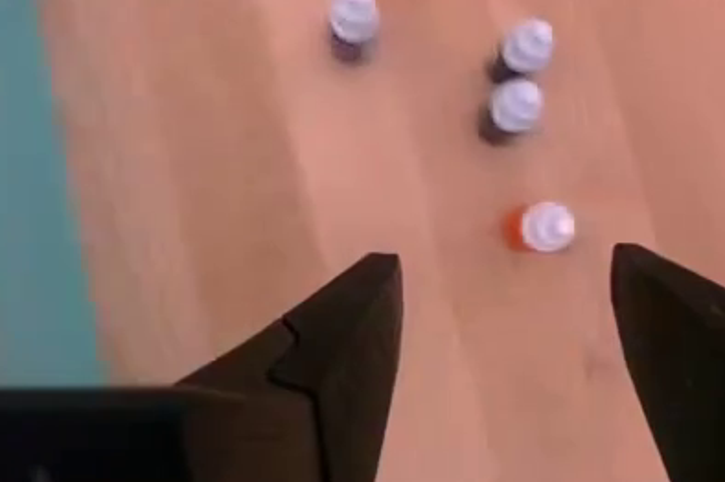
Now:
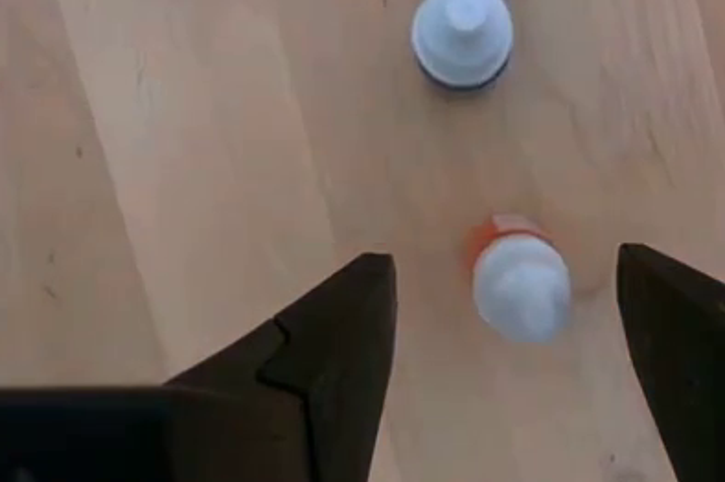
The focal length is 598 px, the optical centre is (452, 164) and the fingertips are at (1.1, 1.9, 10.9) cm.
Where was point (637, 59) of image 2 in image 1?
[587, 127]
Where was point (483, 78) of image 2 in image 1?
[529, 127]
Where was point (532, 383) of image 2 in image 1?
[540, 298]
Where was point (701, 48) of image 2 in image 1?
[619, 121]
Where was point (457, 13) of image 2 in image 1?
[522, 95]
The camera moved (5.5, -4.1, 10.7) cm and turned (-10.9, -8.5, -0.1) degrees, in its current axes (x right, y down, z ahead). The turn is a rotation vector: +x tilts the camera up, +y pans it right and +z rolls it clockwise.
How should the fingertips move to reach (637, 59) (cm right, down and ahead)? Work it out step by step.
In image 1: (587, 127)
Lens distortion: small
With the camera's turn undone = (587, 127) rotated by (10.9, 8.5, 0.1) degrees = (691, 6)
Shift in x = 691 - 637 = 54 px
Pixels from centre = 691 - 452 = 239 px
Depth = (focal length × move right - pixels from centre × move ahead) / shift = (598 × 5.5 - 239 × 10.7) / 54 = (3289 - 2557.3) / 54 = 731.7 / 54 = 13.6 cm
Right of the camera = (x - centre x) × depth / focal length = (637 - 452) × 13.6 / 598 = 4.2 cm
Down from the camera = (y - centre y) × depth / focal length = (59 - 164) × 13.6 / 598 = -2.4 cm
From the fingertips = (right, down, depth) - fingertips = (4.2, -2.4, 13.6) - (1.1, 1.9, 10.9) = (3.1, -4.3, 2.7) cm
Would closing now pinch that exact spot? no
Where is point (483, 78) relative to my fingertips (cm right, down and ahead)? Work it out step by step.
In image 1: (529, 127)
Lens distortion: small
With the camera's turn undone = (529, 127) rotated by (10.9, 8.5, 0.1) degrees = (626, 7)
Shift in x = 626 - 483 = 143 px
Pixels from centre = 626 - 452 = 174 px
Depth = (focal length × move right - pixels from centre × move ahead) / shift = (598 × 5.5 - 174 × 10.7) / 143 = (3289 - 1861.8) / 143 = 1427.2 / 143 = 10.0 cm
Right of the camera = (x - centre x) × depth / focal length = (483 - 452) × 10.0 / 598 = 0.5 cm
Down from the camera = (y - centre y) × depth / focal length = (78 - 164) × 10.0 / 598 = -1.4 cm
From the fingertips = (right, down, depth) - fingertips = (0.5, -1.4, 10.0) - (1.1, 1.9, 10.9) = (-0.6, -3.3, -0.9) cm
Would closing now pinch that exact spot? no
